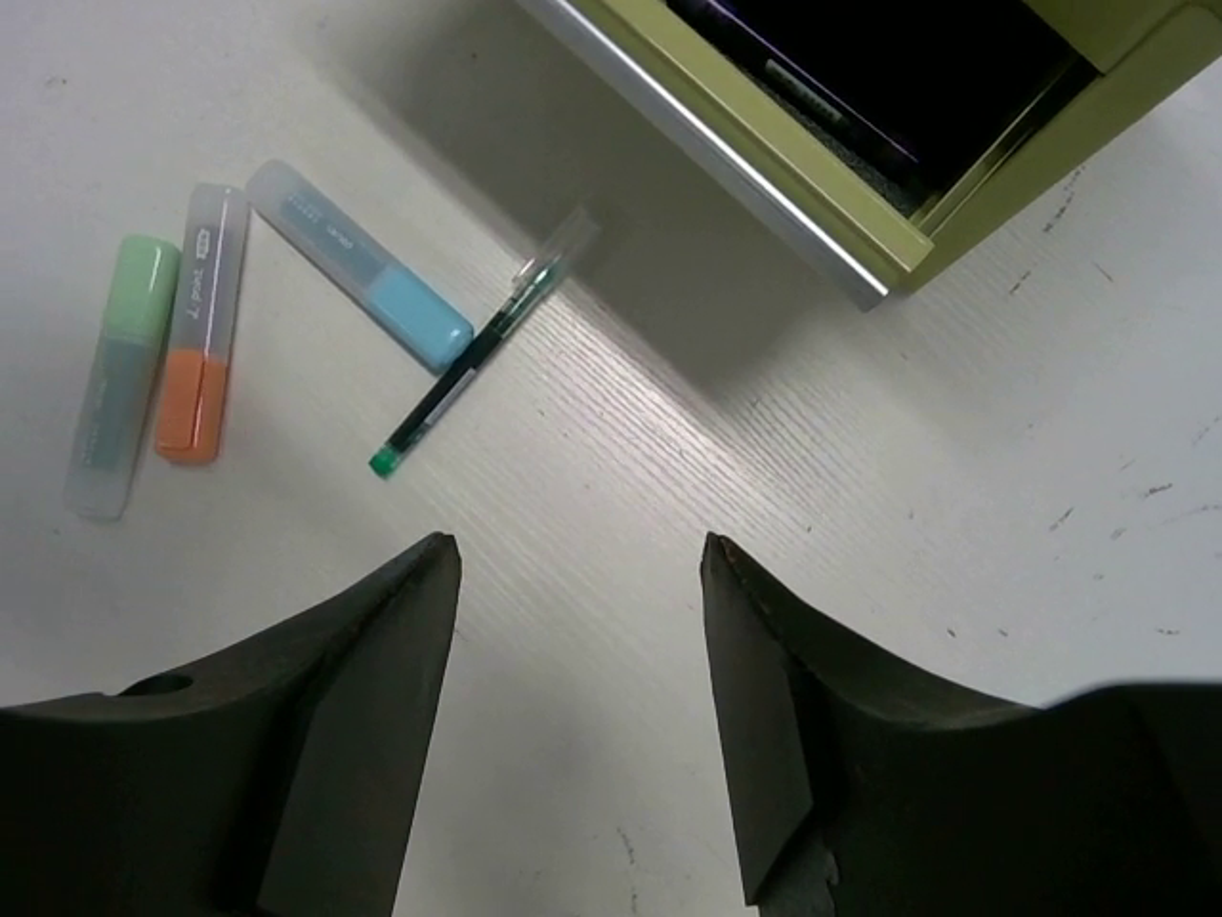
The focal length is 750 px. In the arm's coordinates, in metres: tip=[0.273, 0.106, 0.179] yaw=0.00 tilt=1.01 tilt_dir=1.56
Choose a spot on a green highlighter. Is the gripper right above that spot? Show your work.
Green highlighter: at (142, 285)
Going straight down, the gripper lands at: (591, 556)
Offset right in the image ≈ -0.187 m
Offset up in the image ≈ 0.110 m
Image right, in the arm's axes = (cos(yaw), sin(yaw)) = (cos(0.00), sin(0.00)) = (1.000, 0.000)
Image up, in the arm's axes = (-sin(yaw), cos(yaw)) = (0.000, 1.000)
Move = offset right × image right + offset up × image up = -0.187 × (1.000, 0.000) + 0.110 × (0.000, 1.000) = (-0.187, 0.110) m
New position = tip + move = (0.273, 0.106) + (-0.187, 0.110) = (0.086, 0.216) m
Distance to move = √((-0.187)² + 0.110²) = 0.217 m
Lined up (within 0.02 m)? 0.217 ≥ 0.02, so no
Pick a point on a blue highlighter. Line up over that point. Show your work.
Blue highlighter: at (298, 211)
Going straight down, the gripper lands at: (591, 556)
Offset right in the image ≈ -0.125 m
Offset up in the image ≈ 0.143 m
Image right, in the arm's axes = (cos(yaw), sin(yaw)) = (cos(0.00), sin(0.00)) = (1.000, 0.000)
Image up, in the arm's axes = (-sin(yaw), cos(yaw)) = (0.000, 1.000)
Move = offset right × image right + offset up × image up = -0.125 × (1.000, 0.000) + 0.143 × (0.000, 1.000) = (-0.125, 0.143) m
New position = tip + move = (0.273, 0.106) + (-0.125, 0.143) = (0.148, 0.249) m
Distance to move = √((-0.125)² + 0.143²) = 0.190 m
Already lined up (within 0.02 m)? 0.190 ≥ 0.02, so no
